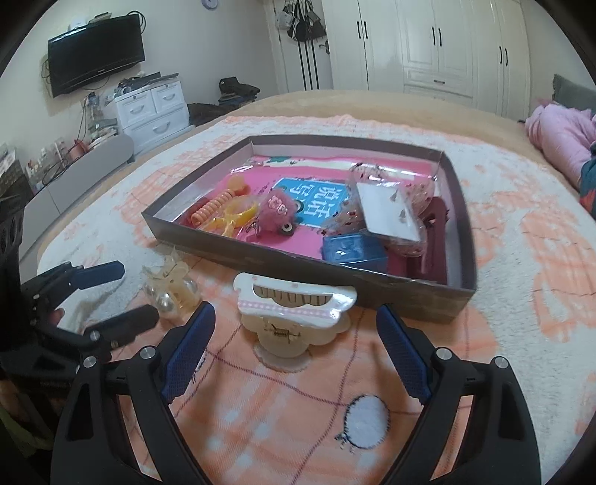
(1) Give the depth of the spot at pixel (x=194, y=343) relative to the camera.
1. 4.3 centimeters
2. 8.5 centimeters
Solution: 2
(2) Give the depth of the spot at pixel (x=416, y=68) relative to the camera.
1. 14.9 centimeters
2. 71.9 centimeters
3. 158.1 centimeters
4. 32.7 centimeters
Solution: 3
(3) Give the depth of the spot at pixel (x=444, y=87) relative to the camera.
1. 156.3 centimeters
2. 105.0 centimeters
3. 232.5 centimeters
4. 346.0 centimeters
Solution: 1
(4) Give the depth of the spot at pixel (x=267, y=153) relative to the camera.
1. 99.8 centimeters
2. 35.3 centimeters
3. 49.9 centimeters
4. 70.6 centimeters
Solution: 2
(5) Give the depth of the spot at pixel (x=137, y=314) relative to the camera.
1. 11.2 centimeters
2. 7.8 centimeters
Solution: 1
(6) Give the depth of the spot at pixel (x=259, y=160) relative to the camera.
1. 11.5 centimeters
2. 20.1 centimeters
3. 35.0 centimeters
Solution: 3
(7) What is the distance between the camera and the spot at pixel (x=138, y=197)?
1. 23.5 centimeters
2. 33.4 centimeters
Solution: 2
